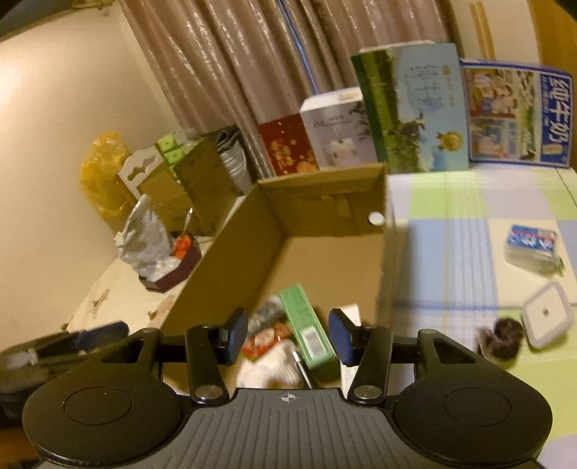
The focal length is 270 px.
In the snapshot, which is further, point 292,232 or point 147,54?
point 147,54

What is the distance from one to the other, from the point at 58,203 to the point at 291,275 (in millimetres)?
1494

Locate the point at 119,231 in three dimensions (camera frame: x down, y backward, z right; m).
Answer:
(-0.118, -1.427, -1.026)

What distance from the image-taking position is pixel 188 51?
1.287 m

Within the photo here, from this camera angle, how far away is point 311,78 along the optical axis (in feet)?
4.017

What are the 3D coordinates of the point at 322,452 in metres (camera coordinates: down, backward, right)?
(0.038, -0.040, 0.007)

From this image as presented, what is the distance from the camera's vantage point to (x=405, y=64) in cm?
36.0

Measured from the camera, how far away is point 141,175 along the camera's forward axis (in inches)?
50.21

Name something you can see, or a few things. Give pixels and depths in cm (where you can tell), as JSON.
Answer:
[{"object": "green carton", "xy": [307, 334], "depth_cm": 28.1}, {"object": "white square container", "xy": [546, 314]}, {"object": "blue-labelled clear case", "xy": [530, 245]}]

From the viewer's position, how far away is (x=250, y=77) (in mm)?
1310

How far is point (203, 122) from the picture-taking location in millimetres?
1690

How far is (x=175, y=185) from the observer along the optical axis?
108.4 centimetres

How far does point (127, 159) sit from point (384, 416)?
1564 millimetres

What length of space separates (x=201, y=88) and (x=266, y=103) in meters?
0.489

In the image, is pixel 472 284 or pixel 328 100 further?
pixel 328 100

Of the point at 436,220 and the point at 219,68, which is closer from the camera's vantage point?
the point at 436,220

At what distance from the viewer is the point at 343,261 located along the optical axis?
1.370ft

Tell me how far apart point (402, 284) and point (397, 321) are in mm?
61
